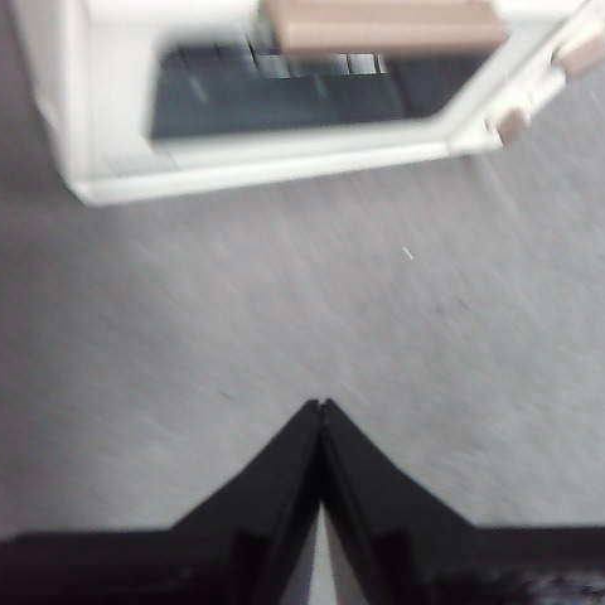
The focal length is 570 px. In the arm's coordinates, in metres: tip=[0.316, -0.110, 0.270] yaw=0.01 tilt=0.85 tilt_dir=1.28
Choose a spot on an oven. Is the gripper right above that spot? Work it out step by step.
Oven: pixel (285, 150)
Spot straight below the gripper: (185, 528)
Offset right in the image ~ 0.036 m
Offset up in the image ~ 0.235 m
Image right, in the arm's axes = (cos(yaw), sin(yaw)) = (cos(0.01), sin(0.01)) = (1.000, 0.010)
Image up, in the arm's axes = (-sin(yaw), cos(yaw)) = (-0.010, 1.000)
Move = offset right * image right + offset up * image up = 0.036 * (1.000, 0.010) + 0.235 * (-0.010, 1.000) = (0.034, 0.235) m
New position = tip + move = (0.316, -0.110) + (0.034, 0.235) = (0.350, 0.125) m
Distance to move = sqrt(0.034**2 + 0.235**2) = 0.237 m
Lined up (within 0.02 m)? 0.237 >= 0.02, so no
